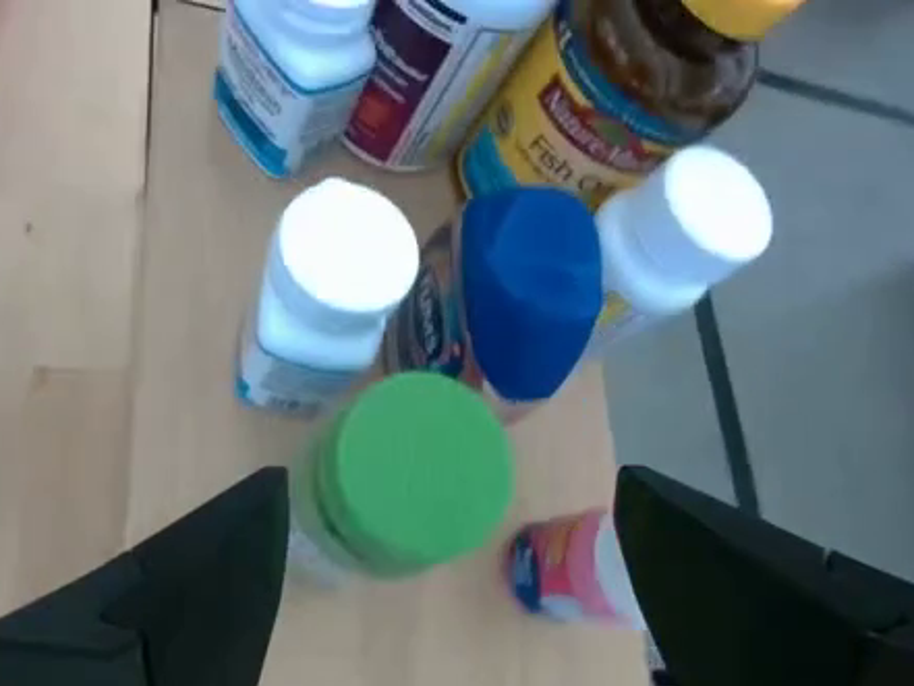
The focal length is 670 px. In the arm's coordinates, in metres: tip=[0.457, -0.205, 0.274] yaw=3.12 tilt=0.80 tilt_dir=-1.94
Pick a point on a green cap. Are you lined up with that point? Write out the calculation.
Green cap: pixel (413, 456)
Going straight down, the gripper lands at: (381, 524)
Gap right in the picture ≈ 0.007 m
Gap up in the picture ≈ 0.015 m
Picture right, in the arm's axes = (cos(yaw), sin(yaw)) = (cos(3.12), sin(3.12)) = (-1.000, 0.022)
Picture up, in the arm's axes = (-sin(yaw), cos(yaw)) = (-0.022, -1.000)
Move = gap right × picture right + gap up × picture up = 0.007 × (-1.000, 0.022) + 0.015 × (-0.022, -1.000) = (-0.007, -0.015) m
Goal = tip + move = (0.457, -0.205) + (-0.007, -0.015) = (0.450, -0.220) m
Distance to move = √((-0.007)² + (-0.015)²) = 0.017 m
Lined up (within 0.02 m)? 0.017 < 0.02, so yes
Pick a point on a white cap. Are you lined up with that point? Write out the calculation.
White cap: pixel (345, 262)
Going straight down, the gripper lands at: (381, 524)
Gap right in the picture ≈ -0.006 m
Gap up in the picture ≈ 0.070 m
Picture right, in the arm's axes = (cos(yaw), sin(yaw)) = (cos(3.12), sin(3.12)) = (-1.000, 0.022)
Picture up, in the arm's axes = (-sin(yaw), cos(yaw)) = (-0.022, -1.000)
Move = gap right × picture right + gap up × picture up = -0.006 × (-1.000, 0.022) + 0.070 × (-0.022, -1.000) = (0.004, -0.070) m
Goal = tip + move = (0.457, -0.205) + (0.004, -0.070) = (0.461, -0.275) m
Distance to move = √(0.004² + (-0.070)²) = 0.070 m
Lined up (within 0.02 m)? 0.070 ≥ 0.02, so no
